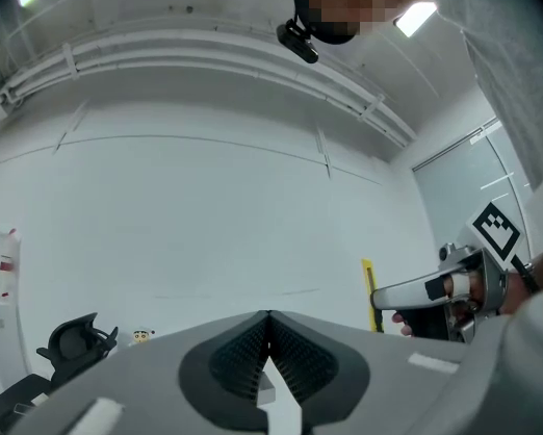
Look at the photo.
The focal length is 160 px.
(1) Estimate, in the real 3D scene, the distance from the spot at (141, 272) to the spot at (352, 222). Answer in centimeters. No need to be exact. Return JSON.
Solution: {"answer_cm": 152}
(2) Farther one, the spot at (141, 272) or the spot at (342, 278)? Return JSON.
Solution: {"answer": "spot at (342, 278)"}
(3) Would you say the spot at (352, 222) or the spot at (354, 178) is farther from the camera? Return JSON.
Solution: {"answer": "spot at (354, 178)"}
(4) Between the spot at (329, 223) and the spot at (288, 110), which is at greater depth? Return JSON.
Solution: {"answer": "spot at (288, 110)"}
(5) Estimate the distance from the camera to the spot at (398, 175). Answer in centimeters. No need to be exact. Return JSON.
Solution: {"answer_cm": 182}
